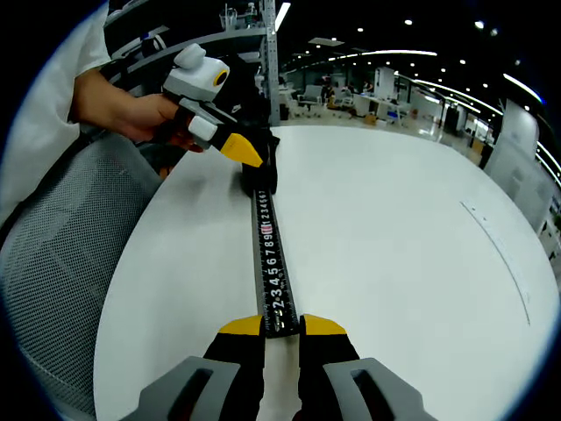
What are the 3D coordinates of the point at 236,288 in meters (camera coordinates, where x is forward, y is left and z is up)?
(0.151, 0.041, -0.058)

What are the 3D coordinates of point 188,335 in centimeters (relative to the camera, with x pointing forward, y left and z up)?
(11.5, 7.6, -9.1)

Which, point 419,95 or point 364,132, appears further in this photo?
point 419,95

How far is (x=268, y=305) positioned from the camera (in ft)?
0.378

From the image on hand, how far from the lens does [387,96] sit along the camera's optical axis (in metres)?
3.840

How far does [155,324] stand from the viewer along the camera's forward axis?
0.384ft

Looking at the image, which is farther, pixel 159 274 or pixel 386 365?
pixel 159 274

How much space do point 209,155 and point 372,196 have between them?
363 mm

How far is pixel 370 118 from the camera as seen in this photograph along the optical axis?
11.604 feet

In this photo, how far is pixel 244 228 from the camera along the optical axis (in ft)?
0.688

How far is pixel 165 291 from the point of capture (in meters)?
0.143

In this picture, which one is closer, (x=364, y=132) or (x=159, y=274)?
(x=159, y=274)

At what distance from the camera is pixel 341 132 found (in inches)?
20.40

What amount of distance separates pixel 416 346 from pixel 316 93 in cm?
539.9

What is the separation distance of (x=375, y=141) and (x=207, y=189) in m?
0.464

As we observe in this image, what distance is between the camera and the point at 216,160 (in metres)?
0.371

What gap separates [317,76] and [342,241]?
5.847 metres
